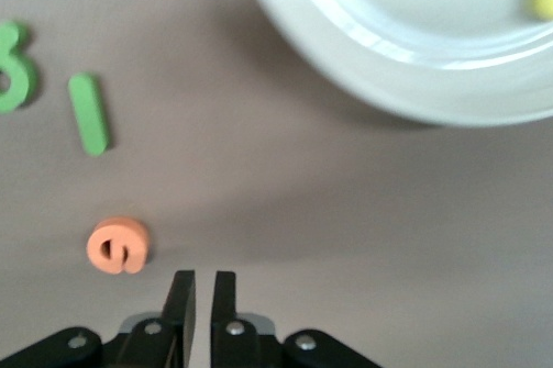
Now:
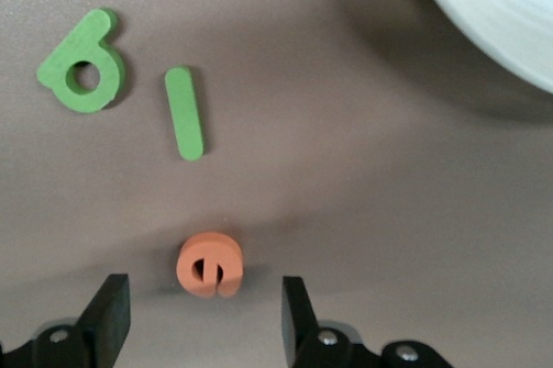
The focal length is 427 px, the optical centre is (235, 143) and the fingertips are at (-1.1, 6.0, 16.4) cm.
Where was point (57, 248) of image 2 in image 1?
out of view
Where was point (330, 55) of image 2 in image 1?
[213, 63]
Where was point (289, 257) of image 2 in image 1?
[187, 238]
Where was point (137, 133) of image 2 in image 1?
[49, 130]
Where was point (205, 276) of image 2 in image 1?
[112, 255]
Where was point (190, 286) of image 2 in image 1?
[100, 263]
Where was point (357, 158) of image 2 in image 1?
[244, 155]
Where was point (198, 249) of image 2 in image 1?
[105, 232]
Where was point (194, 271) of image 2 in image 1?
[102, 251]
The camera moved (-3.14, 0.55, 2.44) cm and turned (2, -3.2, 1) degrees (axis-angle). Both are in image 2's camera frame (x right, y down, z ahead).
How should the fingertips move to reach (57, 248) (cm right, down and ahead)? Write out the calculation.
Match in image 1: out of view, so can't triangulate
Depth by eye ≈ 16.7 cm
Right of the camera = (x - centre x) × depth / focal length = (57 - 235) × 16.7 / 427 = -7.0 cm
Down from the camera = (y - centre y) × depth / focal length = (248 - 143) × 16.7 / 427 = 4.1 cm
Offset = (right, down, depth) - fingertips = (-7.0, 4.1, 16.7) - (-1.1, 6.0, 16.4) = (-5.9, -1.9, 0.3) cm
Between the fingers? no
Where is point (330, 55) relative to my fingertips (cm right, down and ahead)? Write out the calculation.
Match in image 1: (213, 63)
Lens distortion: small
Without the rotation = (213, 63) rotated by (-2, 3.2, -1) degrees = (236, 79)
Parallax in x = 236 - 330 = -94 px
Pixels from centre = 236 - 235 = 1 px
Depth = (focal length × move right - pixels from centre × move ahead) / parallax = (427 × (-3.14) - 1 × 2.44) / (-94) = (-1340.78 - 2.44) / (-94) = -1343.22 / (-94) = 14.3 cm
Right of the camera = (x - centre x) × depth / focal length = (330 - 235) × 14.3 / 427 = 3.2 cm
Down from the camera = (y - centre y) × depth / focal length = (55 - 143) × 14.3 / 427 = -2.9 cm
Offset = (right, down, depth) - fingertips = (3.2, -2.9, 14.3) - (-1.1, 6.0, 16.4) = (4.3, -8.9, -2.1) cm
Between the fingers? no
